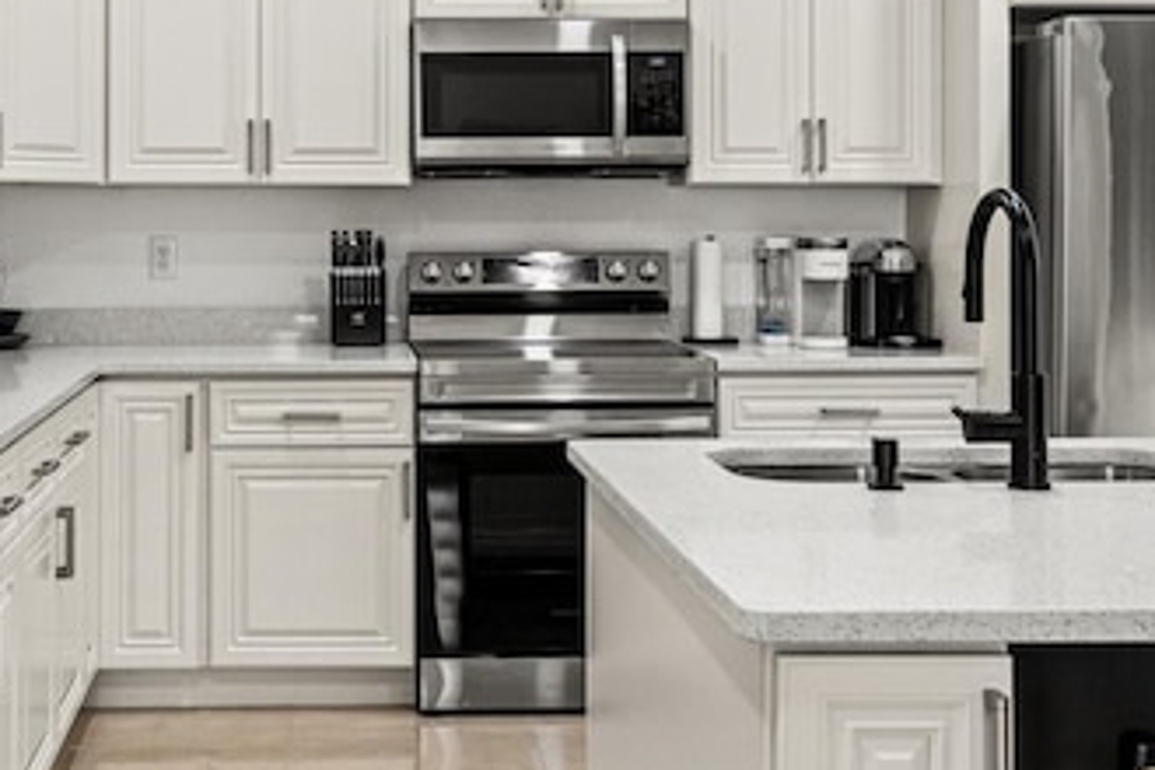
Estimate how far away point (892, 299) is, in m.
4.633
